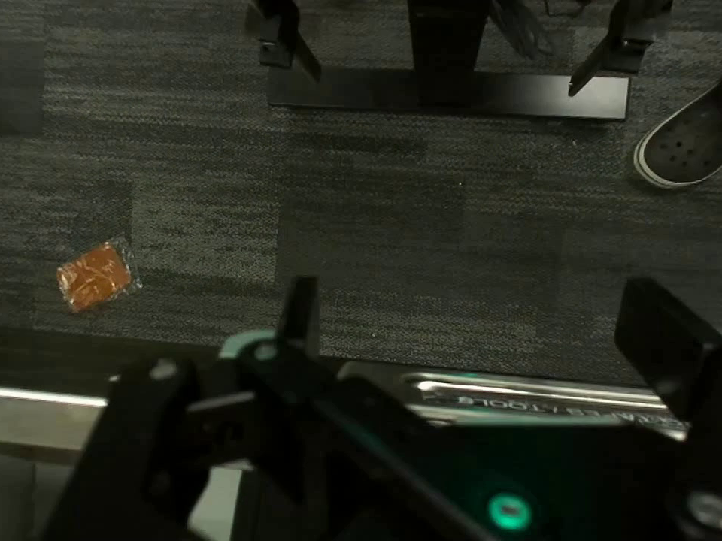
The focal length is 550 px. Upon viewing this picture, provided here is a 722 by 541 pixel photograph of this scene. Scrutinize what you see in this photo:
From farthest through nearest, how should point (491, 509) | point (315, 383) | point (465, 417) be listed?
point (465, 417) > point (315, 383) > point (491, 509)

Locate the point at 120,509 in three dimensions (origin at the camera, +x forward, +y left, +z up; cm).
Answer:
(7.5, 3.2, -3.2)

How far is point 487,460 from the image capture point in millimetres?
79

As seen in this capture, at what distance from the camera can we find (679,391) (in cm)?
12.9

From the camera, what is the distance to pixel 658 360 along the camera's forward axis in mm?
139

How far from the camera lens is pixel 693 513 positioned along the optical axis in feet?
0.220

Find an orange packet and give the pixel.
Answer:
(95, 276)

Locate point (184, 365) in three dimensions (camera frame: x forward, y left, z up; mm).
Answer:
(108, 34, -18)

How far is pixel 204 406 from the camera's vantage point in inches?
4.26

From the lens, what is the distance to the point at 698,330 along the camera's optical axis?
4.95 inches

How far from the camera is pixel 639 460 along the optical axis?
8.6 centimetres

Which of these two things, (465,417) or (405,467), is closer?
(405,467)

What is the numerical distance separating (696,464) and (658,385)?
0.072m

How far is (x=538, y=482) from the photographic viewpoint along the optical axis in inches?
3.13

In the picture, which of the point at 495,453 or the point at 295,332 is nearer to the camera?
the point at 495,453

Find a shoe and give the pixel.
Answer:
(695, 139)

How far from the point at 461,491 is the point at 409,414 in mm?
20
